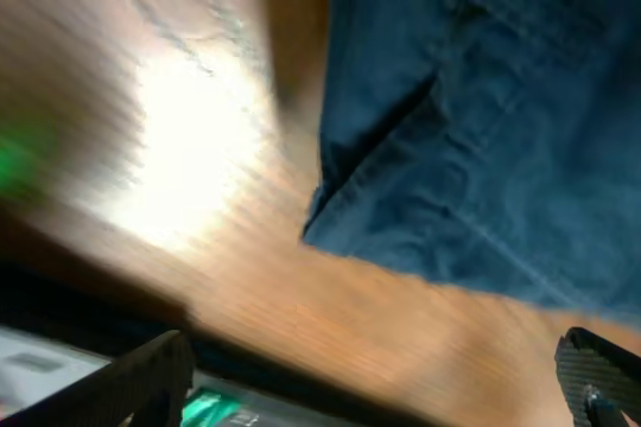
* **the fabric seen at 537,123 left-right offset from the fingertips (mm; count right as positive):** +58
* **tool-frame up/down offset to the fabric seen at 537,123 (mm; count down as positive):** -41
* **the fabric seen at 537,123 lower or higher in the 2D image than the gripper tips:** higher
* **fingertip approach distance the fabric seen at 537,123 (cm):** 6.5
